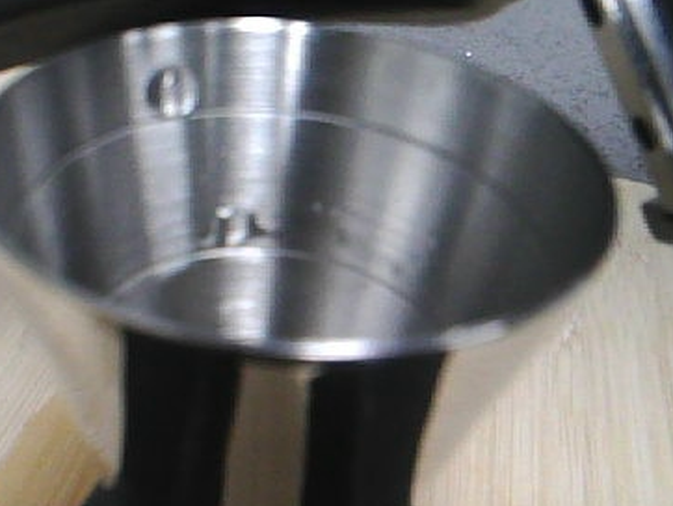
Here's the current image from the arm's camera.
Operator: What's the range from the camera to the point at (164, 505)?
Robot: Approximately 7.0 cm.
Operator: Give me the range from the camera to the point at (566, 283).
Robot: That's 7.2 cm.
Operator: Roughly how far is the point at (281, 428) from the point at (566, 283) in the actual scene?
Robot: Close to 2.7 cm.
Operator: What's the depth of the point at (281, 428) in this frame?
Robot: About 5.8 cm from the camera.
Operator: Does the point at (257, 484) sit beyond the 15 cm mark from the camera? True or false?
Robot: false
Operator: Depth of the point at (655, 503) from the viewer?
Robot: Around 20.3 cm.
